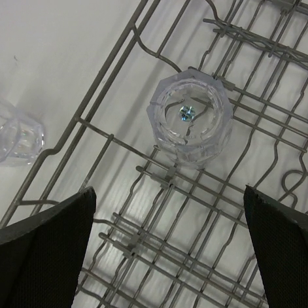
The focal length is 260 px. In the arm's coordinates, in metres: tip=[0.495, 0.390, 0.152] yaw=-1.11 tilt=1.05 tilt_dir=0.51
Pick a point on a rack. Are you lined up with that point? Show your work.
Rack: at (111, 62)
Where the gripper would land if it went straight down: (180, 199)
Offset right in the image ≈ -0.057 m
Offset up in the image ≈ 0.121 m
Image right, in the arm's axes = (cos(yaw), sin(yaw)) = (cos(-1.11), sin(-1.11)) = (0.445, -0.896)
Image up, in the arm's axes = (-sin(yaw), cos(yaw)) = (0.896, 0.445)
Move = offset right * image right + offset up * image up = -0.057 * (0.445, -0.896) + 0.121 * (0.896, 0.445) = (0.083, 0.105) m
Goal = tip + move = (0.495, 0.390) + (0.083, 0.105) = (0.578, 0.495) m
Distance to move = sqrt(0.083^2 + 0.105^2) = 0.134 m
Lined up (within 0.02 m)? 0.134 >= 0.02, so no
